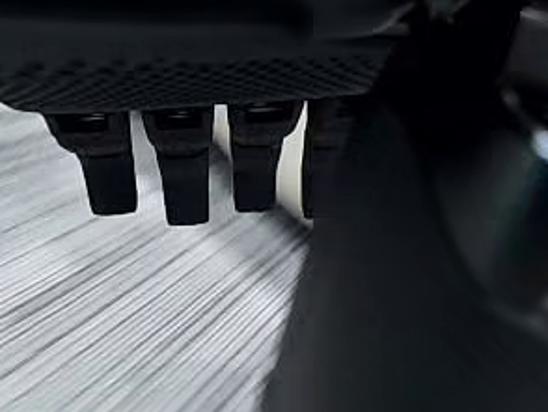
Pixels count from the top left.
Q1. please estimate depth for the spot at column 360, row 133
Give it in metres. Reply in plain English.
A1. The spot at column 360, row 133 lies at roughly 0.069 metres from the camera.

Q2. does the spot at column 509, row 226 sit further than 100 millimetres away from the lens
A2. no

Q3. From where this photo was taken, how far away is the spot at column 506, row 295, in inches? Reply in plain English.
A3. The estimated depth of the spot at column 506, row 295 from the camera is 2.2 inches.

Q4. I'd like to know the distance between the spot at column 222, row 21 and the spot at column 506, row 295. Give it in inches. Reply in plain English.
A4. The distance separating the spot at column 222, row 21 and the spot at column 506, row 295 is roughly 1.6 inches.

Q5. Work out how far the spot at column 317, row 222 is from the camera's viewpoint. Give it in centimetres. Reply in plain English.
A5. From the viewpoint of this photo, the spot at column 317, row 222 is 7.5 centimetres away.

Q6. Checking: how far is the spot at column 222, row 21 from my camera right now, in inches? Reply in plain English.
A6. The spot at column 222, row 21 sits 2.4 inches from the camera.

